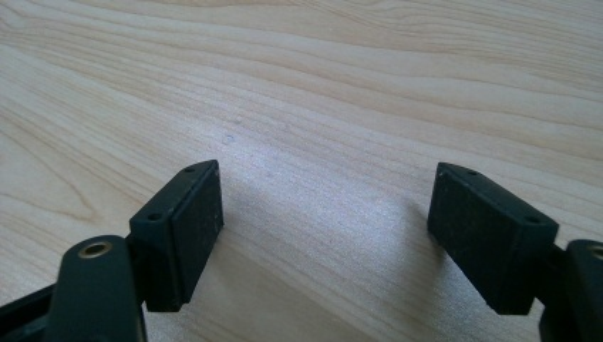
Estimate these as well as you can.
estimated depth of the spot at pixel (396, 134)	12.1 cm
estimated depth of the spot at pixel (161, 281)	6.1 cm
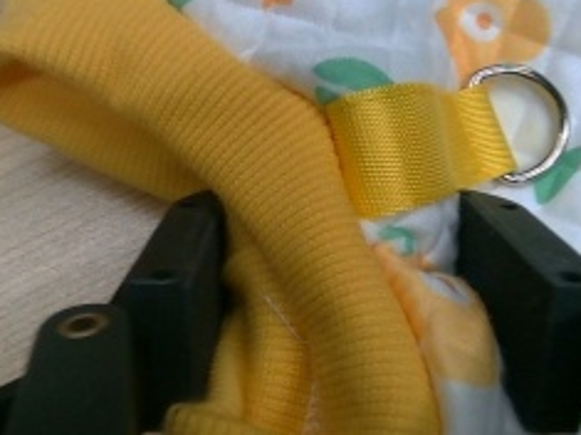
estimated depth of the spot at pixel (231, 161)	7.8 cm
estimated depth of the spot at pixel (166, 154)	9.0 cm
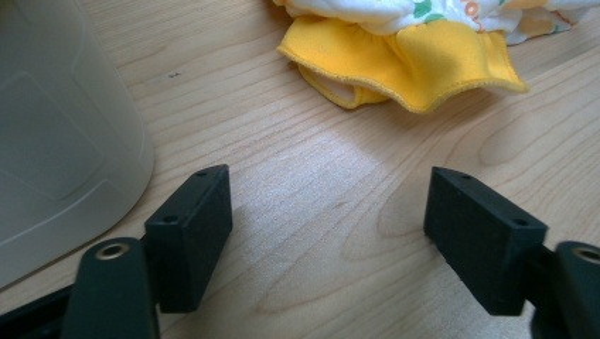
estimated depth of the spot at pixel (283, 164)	11.7 cm
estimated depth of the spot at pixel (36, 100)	6.4 cm
